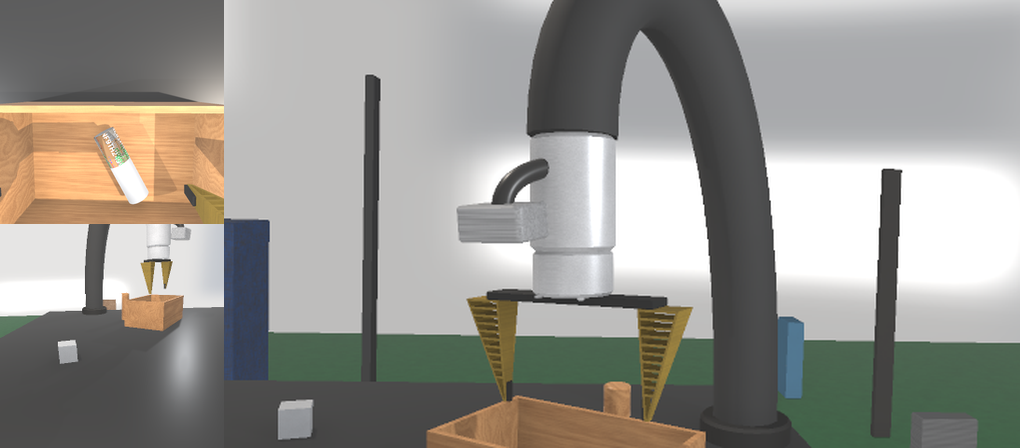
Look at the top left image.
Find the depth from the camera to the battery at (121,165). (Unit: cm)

18.4 cm

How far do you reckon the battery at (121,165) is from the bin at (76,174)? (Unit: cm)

5.3 cm

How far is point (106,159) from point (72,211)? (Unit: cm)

5.8 cm

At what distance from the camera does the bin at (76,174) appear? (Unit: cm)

20.9 cm

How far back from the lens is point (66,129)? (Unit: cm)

20.6 cm

